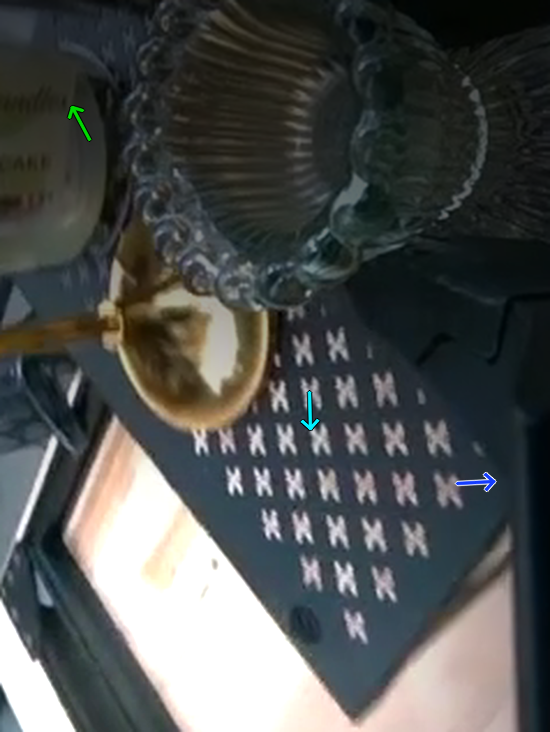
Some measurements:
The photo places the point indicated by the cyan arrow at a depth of 20 cm.
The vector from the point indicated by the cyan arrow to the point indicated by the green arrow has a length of 10 cm.
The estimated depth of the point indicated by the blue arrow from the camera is 17 cm.
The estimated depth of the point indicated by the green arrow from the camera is 18 cm.
